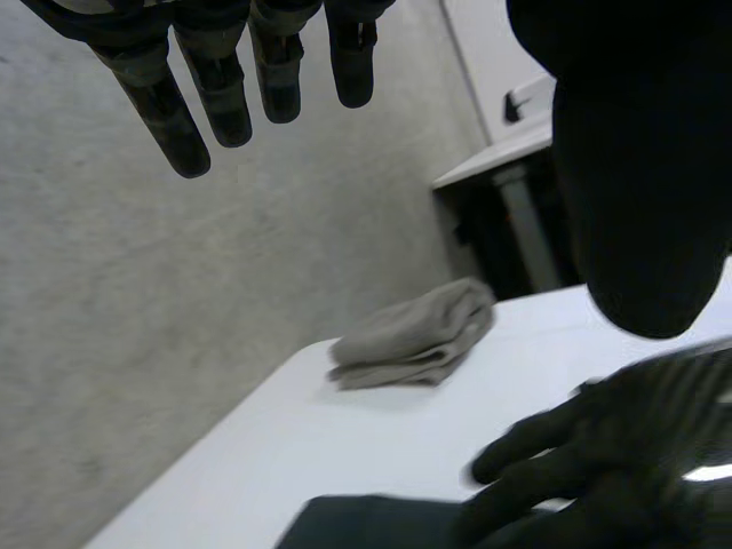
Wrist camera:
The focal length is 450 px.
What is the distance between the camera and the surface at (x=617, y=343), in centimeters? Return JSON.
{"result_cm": 47.8}
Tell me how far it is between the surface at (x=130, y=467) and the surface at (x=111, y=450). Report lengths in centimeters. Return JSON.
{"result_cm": 3.7}
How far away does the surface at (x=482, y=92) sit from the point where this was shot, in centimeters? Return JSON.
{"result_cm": 233.5}
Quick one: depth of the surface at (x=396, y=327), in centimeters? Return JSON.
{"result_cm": 58.8}
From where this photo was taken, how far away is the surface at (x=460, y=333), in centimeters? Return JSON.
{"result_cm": 57.1}
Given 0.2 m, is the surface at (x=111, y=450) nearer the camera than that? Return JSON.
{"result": false}
